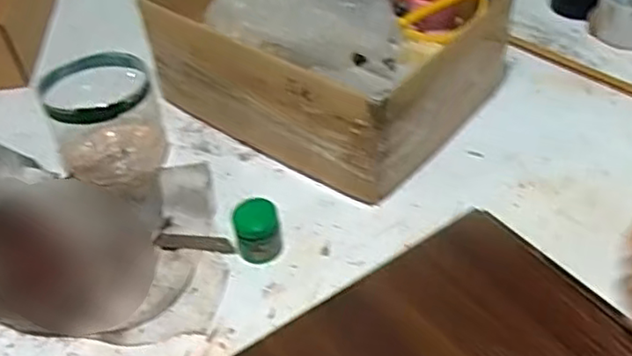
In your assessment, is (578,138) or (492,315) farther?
(578,138)

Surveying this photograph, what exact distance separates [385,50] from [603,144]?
0.814 ft

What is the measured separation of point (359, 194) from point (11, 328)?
1.060ft

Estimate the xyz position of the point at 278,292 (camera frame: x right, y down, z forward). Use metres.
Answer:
(-0.031, 0.098, 0.556)

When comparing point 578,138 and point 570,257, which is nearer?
point 570,257

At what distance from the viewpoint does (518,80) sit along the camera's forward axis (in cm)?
75.5

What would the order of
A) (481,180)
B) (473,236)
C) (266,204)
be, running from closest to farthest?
(473,236)
(266,204)
(481,180)

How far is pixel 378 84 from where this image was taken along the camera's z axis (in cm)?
62.5

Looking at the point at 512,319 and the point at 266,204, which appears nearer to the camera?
the point at 512,319

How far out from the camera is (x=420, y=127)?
60.9cm

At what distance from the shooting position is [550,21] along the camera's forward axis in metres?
0.854

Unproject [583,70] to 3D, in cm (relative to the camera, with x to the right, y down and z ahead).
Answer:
(32.4, -12.9, 77.0)

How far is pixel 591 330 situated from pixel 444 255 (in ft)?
0.381

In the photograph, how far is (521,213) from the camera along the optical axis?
1.977 feet

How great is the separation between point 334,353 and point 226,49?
316 millimetres

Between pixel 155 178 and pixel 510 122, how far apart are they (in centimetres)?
38.1

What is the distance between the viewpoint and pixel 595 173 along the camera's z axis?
0.629m

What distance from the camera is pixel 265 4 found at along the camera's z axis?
0.578 metres

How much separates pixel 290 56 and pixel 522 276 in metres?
0.293

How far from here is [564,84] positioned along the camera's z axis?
0.748 metres

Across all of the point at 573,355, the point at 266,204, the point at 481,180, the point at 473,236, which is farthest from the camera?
the point at 481,180

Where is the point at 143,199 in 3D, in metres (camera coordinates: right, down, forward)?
(-0.162, 0.021, 0.625)

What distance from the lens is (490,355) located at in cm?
42.0
